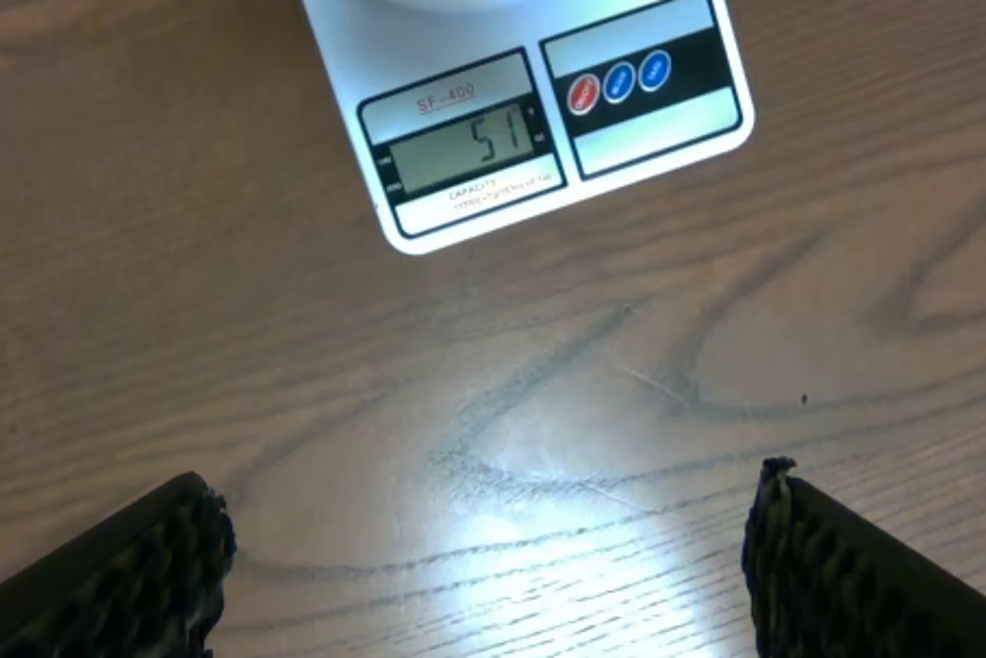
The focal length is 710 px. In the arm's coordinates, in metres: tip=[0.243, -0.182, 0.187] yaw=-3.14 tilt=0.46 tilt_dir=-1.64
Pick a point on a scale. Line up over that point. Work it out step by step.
Scale: pixel (550, 92)
Where the gripper would land: (473, 352)
Error right in the image ~ 0.028 m
Error up in the image ~ 0.101 m
Image right, in the arm's axes = (cos(yaw), sin(yaw)) = (cos(-3.14), sin(-3.14)) = (-1.000, -0.002)
Image up, in the arm's axes = (-sin(yaw), cos(yaw)) = (0.002, -1.000)
Move = error right * image right + error up * image up = 0.028 * (-1.000, -0.002) + 0.101 * (0.002, -1.000) = (-0.028, -0.101) m
Target = tip + move = (0.243, -0.182) + (-0.028, -0.101) = (0.215, -0.283) m
Distance to move = sqrt((-0.028)**2 + (-0.101)**2) = 0.105 m
Lined up before moving (within 0.02 m)? 0.105 >= 0.02, so no
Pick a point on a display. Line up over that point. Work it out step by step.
Display: pixel (472, 146)
Where the gripper would land: (473, 352)
Error right in the image ~ -0.001 m
Error up in the image ~ 0.081 m
Image right, in the arm's axes = (cos(yaw), sin(yaw)) = (cos(-3.14), sin(-3.14)) = (-1.000, -0.002)
Image up, in the arm's axes = (-sin(yaw), cos(yaw)) = (0.002, -1.000)
Move = error right * image right + error up * image up = -0.001 * (-1.000, -0.002) + 0.081 * (0.002, -1.000) = (0.001, -0.081) m
Target = tip + move = (0.243, -0.182) + (0.001, -0.081) = (0.244, -0.263) m
Distance to move = sqrt(0.001**2 + (-0.081)**2) = 0.081 m
Lined up before moving (within 0.02 m)? 0.081 >= 0.02, so no
